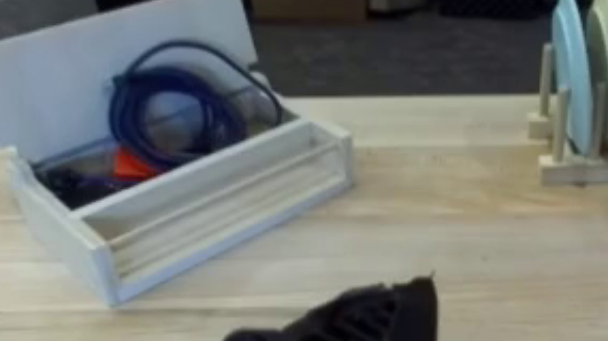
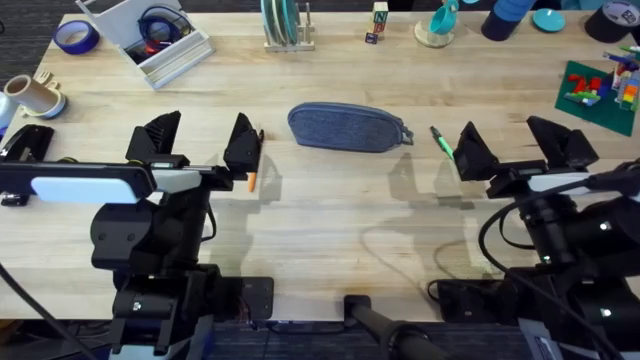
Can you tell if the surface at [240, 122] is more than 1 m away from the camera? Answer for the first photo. nope
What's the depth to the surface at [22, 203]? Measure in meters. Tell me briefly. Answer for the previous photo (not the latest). Maybe 0.528 m.
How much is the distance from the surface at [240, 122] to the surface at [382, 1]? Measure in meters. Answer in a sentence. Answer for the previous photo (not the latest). They're about 2.822 m apart.
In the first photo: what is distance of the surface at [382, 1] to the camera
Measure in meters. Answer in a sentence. The surface at [382, 1] sits about 3.280 m away.
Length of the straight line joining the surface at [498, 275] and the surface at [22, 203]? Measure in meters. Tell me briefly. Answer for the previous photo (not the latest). About 0.302 m.
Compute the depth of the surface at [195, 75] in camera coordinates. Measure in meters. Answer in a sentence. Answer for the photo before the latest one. I'd say 0.553 m.
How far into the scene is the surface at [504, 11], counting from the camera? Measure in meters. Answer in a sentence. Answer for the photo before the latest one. The depth is 3.188 m.
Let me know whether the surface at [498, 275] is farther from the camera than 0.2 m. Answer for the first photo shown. yep
